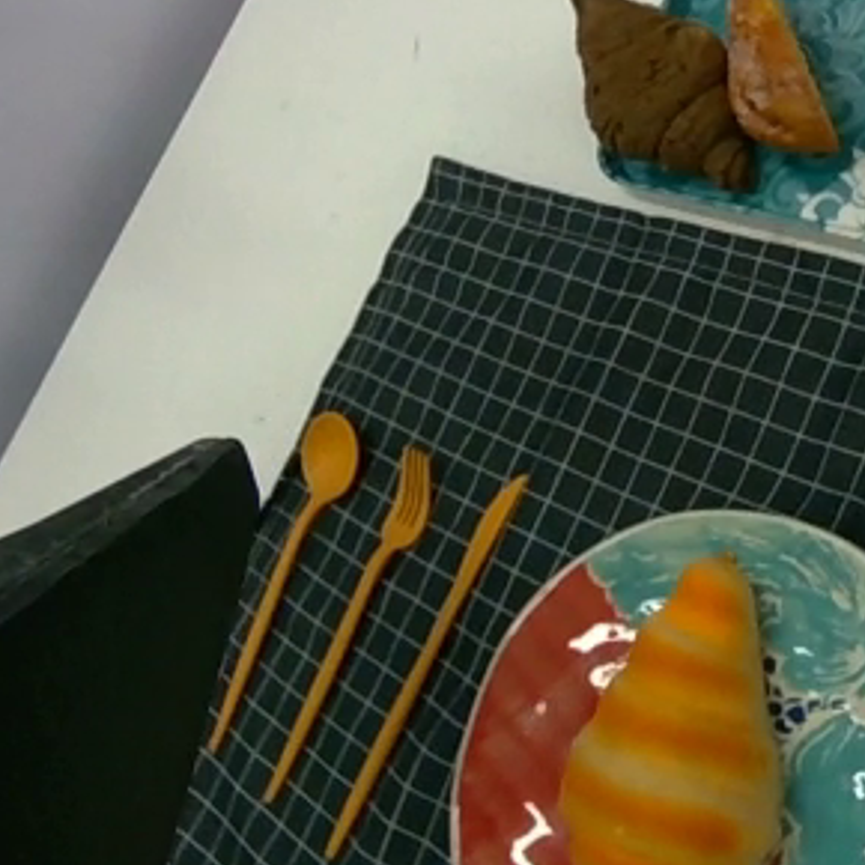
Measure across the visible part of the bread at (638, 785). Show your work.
Actual span ≈ 8.1 cm
Opposite edges: (558, 796), (777, 767)
Span in the image = sqrt((777 - 558)^2 + (796 - 767)^2) = 221 px
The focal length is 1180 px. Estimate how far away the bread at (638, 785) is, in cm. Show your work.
Depth = focal length * actual span / span in the image = 1180 * 8.1 / 221 = 43.2 cm
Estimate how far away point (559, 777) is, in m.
0.469
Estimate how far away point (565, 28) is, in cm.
65.1
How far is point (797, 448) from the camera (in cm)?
48.4
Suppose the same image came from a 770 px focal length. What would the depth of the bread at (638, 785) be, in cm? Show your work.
Depth = focal length * actual span / span in the image = 770 * 8.1 / 221 = 28.2 cm
